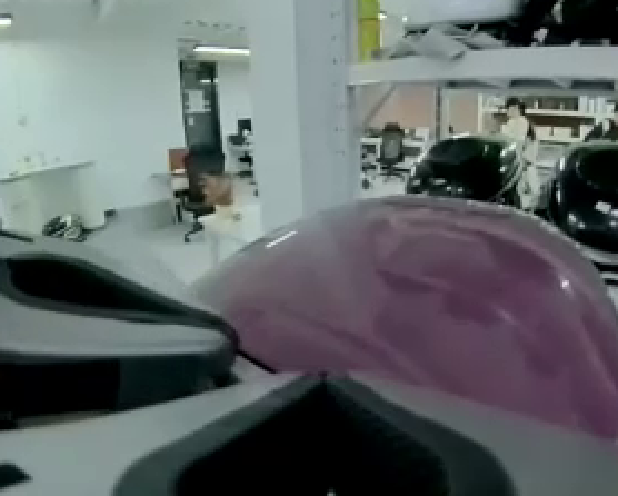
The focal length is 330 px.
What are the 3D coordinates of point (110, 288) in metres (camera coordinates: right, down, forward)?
(-0.076, 0.017, 0.121)

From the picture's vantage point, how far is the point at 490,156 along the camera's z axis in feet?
2.678

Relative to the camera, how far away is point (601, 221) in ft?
1.688

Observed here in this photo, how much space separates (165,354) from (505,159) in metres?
0.990

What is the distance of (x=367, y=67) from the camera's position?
27.81 inches

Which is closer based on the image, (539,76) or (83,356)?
(83,356)

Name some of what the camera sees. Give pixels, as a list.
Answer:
- lid (439, 285)

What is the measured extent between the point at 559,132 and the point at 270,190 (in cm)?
481.6

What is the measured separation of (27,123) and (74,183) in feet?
2.660

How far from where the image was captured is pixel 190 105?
419.3 cm

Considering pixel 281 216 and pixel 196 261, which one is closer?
pixel 281 216

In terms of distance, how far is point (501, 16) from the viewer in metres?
0.508

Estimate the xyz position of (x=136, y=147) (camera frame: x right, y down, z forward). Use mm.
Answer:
(-2048, -1133, 3619)

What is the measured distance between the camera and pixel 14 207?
289.3 cm

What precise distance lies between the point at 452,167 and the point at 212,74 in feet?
14.730

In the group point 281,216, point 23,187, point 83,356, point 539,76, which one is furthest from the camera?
point 23,187

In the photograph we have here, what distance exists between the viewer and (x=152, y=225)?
3.958 meters

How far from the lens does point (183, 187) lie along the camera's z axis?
155.32 inches
